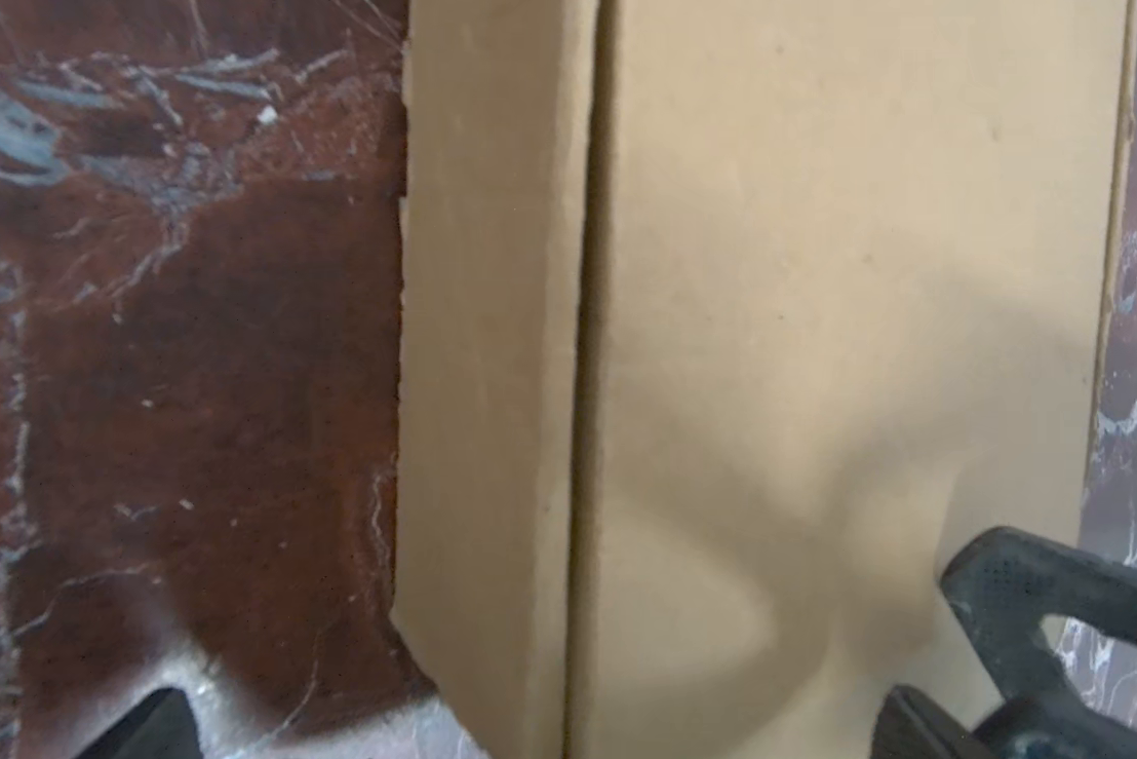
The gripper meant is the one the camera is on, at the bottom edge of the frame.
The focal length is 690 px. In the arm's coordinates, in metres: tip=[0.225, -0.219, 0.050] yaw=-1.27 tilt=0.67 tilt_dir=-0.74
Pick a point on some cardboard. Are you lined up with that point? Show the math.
Cardboard: pixel (816, 257)
Where the gripper would land if it went straight down: (529, 734)
Gap right in the image ≈ 0.044 m
Gap up in the image ≈ 0.060 m
Image right, in the arm's axes = (cos(yaw), sin(yaw)) = (cos(-1.27), sin(-1.27)) = (0.296, -0.955)
Image up, in the arm's axes = (-sin(yaw), cos(yaw)) = (0.955, 0.296)
Move = gap right × image right + gap up × image up = 0.044 × (0.296, -0.955) + 0.060 × (0.955, 0.296) = (0.070, -0.024) m
Target = tip + move = (0.225, -0.219) + (0.070, -0.024) = (0.295, -0.243) m
Distance to move = √(0.070² + (-0.024)²) = 0.074 m
Lined up (within 0.02 m)? 0.074 ≥ 0.02, so no
